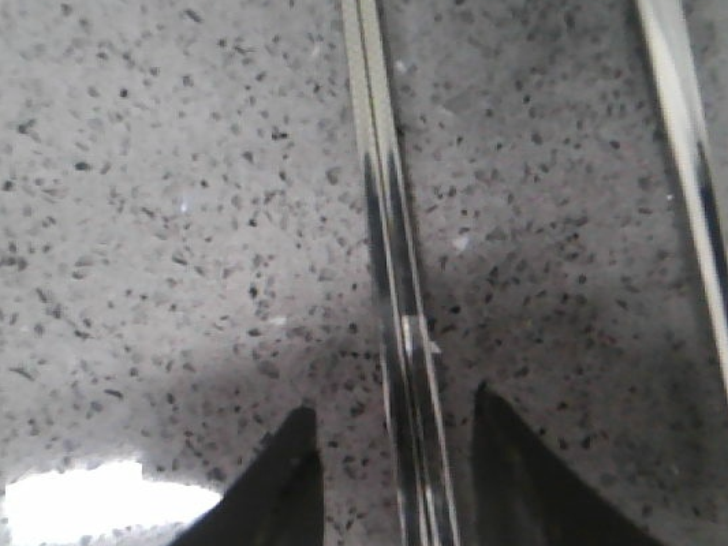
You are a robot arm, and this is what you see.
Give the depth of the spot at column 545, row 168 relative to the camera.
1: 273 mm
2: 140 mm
2

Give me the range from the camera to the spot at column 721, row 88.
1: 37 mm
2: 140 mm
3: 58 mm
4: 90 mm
2

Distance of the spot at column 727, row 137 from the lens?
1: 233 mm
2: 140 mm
2

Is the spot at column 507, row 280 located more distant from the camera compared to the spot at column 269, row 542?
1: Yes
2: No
1

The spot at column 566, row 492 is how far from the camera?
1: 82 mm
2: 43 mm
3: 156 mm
1

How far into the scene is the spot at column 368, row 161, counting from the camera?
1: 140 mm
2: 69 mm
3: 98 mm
1

